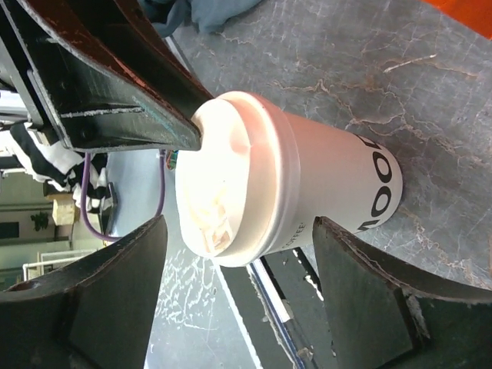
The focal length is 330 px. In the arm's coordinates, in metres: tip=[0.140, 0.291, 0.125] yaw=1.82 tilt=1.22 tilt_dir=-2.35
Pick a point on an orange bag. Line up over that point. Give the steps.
Orange bag: pixel (487, 15)
Where the gripper would land: (239, 223)
Gap right in the image ≈ 0.067 m
Gap up in the image ≈ 0.096 m
Image right, in the arm's axes = (cos(yaw), sin(yaw)) = (cos(1.82), sin(1.82)) = (-0.247, 0.969)
Image up, in the arm's axes = (-sin(yaw), cos(yaw)) = (-0.969, -0.247)
Move = gap right × image right + gap up × image up = 0.067 × (-0.247, 0.969) + 0.096 × (-0.969, -0.247) = (-0.110, 0.041) m
Target = tip + move = (0.140, 0.291) + (-0.110, 0.041) = (0.030, 0.332) m
Distance to move = √((-0.110)² + 0.041²) = 0.117 m
Lined up before the move (within 0.02 m)? 0.117 ≥ 0.02, so no
